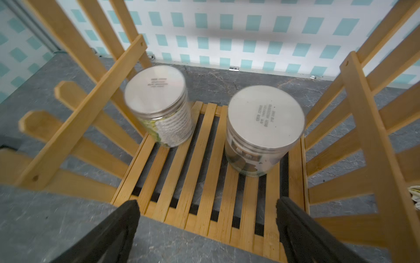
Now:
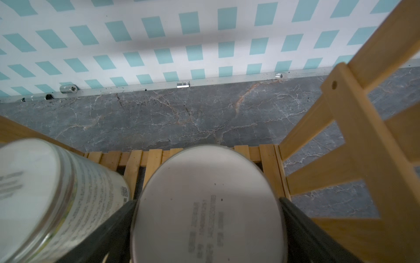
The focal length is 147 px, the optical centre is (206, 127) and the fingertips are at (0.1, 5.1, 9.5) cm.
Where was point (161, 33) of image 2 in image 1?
[230, 27]
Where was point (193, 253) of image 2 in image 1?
[258, 121]
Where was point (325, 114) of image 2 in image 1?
[339, 84]
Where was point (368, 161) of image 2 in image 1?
[354, 97]
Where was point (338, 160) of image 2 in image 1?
[341, 108]
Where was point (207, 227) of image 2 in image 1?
[266, 114]
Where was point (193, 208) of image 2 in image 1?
[259, 107]
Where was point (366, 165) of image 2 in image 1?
[353, 100]
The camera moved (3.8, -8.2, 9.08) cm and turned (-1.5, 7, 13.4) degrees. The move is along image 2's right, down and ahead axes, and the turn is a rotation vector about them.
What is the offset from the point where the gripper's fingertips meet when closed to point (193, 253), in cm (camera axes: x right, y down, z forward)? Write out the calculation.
Match in image 1: (258, 121)
Lens distortion: small
Without the rotation = (258, 121) rotated by (1.5, -7, -13.4) degrees = (236, 108)
Disparity in y = 108 - 253 = -145 px
Pixels from centre = 108 - 127 = -19 px
Depth = (focal length * move down - pixels from centre * move ahead) / disparity = (147 * (-8.2) - (-19) * 9.08) / (-145) = (-1205.4 - (-172.52)) / (-145) = -1032.88 / (-145) = 7.1 cm
Right of the camera ~ -0.7 cm
Down from the camera ~ 5.6 cm
Offset = (right, down, depth) - fingertips = (-0.7, 5.6, 7.1) - (0.1, 5.1, 9.5) = (-0.8, 0.5, -2.4) cm
Is that point where the fingertips would close? yes
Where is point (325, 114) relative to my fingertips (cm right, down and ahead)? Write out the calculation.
Match in image 1: (339, 84)
Lens distortion: small, but non-square pixels can throw off triangulation
Depth ~ 11.3 cm
Right of the camera = (x - centre x) * depth / focal length = (325 - 206) * 11.3 / 147 = 9.1 cm
Down from the camera = (y - centre y) * depth / focal length = (114 - 127) * 11.3 / 147 = -1.0 cm
Offset = (right, down, depth) - fingertips = (9.1, -1.0, 11.3) - (0.1, 5.1, 9.5) = (9.0, -6.1, 1.8) cm
Is that point where the fingertips would close? no
